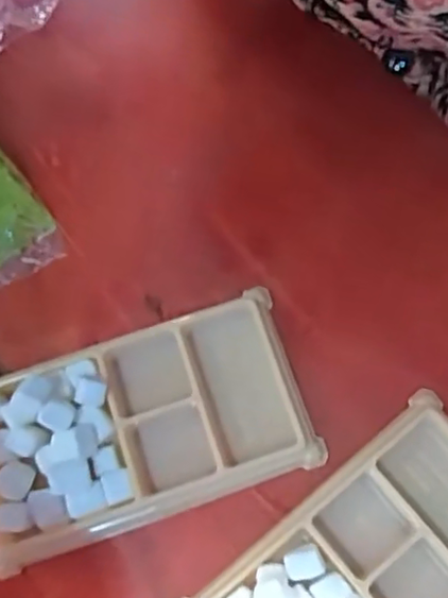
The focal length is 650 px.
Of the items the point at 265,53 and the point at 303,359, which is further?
the point at 265,53

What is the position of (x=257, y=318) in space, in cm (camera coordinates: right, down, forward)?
(1.4, 0.8, 27.3)

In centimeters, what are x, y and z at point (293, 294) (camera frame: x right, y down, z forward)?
(3.1, -0.2, 28.7)

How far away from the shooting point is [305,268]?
291 millimetres

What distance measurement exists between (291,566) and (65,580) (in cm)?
9.1

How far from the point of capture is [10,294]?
30.2 cm

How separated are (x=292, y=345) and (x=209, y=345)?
36mm

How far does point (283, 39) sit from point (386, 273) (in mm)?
135

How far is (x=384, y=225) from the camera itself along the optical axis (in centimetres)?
29.4

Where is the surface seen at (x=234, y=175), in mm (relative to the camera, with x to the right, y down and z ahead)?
(5, -57, 315)

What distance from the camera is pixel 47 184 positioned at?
0.32 metres

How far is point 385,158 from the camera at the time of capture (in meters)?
0.30

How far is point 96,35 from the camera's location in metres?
0.35

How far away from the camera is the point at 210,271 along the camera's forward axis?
11.60 inches

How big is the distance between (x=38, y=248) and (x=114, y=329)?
54 millimetres

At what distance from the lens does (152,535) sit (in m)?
0.26

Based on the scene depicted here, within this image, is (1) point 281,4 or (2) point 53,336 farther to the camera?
(1) point 281,4

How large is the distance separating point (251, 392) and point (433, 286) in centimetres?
9.3

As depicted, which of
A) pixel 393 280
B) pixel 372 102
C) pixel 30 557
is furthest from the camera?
pixel 372 102

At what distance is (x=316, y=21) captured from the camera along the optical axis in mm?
335

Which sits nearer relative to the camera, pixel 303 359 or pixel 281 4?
pixel 303 359

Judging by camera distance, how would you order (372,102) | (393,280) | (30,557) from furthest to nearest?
(372,102) > (393,280) > (30,557)

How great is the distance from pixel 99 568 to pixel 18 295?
0.408 ft
